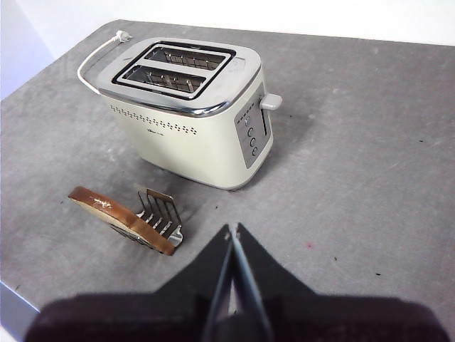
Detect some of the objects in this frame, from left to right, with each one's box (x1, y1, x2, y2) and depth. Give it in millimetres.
bread slice: [68, 186, 175, 255]; 363 mm
cream toaster: [97, 38, 282, 190]; 396 mm
metal toast rack: [110, 188, 183, 249]; 522 mm

